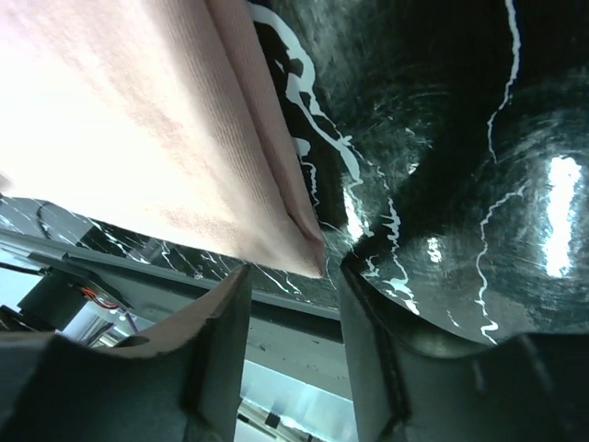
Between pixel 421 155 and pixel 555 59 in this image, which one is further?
pixel 421 155

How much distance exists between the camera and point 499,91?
2.72 inches

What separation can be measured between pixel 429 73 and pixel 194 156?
0.208 feet

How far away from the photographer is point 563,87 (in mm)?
64

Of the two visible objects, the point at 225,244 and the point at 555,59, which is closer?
the point at 555,59

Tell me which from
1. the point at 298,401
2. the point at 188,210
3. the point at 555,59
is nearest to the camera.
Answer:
the point at 555,59

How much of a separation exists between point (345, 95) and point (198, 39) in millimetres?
35

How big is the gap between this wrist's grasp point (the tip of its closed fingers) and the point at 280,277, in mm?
37

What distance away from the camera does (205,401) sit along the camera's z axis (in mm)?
75

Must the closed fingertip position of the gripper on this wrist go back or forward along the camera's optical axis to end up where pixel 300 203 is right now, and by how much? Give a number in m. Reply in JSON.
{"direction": "back", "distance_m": 0.037}

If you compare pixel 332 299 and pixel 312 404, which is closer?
pixel 332 299

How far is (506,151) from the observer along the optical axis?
78 mm

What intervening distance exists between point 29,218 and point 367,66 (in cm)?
39.7

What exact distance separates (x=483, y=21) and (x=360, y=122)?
0.111ft

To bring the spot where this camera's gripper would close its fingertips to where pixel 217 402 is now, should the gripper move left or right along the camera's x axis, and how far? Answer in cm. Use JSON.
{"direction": "left", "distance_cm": 1.7}

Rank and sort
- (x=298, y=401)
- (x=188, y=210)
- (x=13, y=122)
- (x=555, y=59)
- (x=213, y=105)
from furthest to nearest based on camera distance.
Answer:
(x=298, y=401), (x=13, y=122), (x=188, y=210), (x=213, y=105), (x=555, y=59)

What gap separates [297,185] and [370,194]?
0.072 ft

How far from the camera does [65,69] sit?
0.101 meters

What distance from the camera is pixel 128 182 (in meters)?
0.136

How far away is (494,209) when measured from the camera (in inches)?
3.59

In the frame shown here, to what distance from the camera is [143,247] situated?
0.828 ft

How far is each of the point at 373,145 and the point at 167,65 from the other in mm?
52

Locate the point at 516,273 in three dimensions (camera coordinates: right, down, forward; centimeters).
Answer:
(6.5, 1.4, 10.6)

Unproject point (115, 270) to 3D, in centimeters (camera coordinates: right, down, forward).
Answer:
(-18.6, 4.6, 36.5)

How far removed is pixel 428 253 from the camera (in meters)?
0.117

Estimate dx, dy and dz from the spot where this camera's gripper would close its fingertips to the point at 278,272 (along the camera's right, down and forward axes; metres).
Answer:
(-0.008, 0.004, 0.032)

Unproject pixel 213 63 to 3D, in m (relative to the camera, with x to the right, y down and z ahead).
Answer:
(-0.018, -0.035, 0.078)
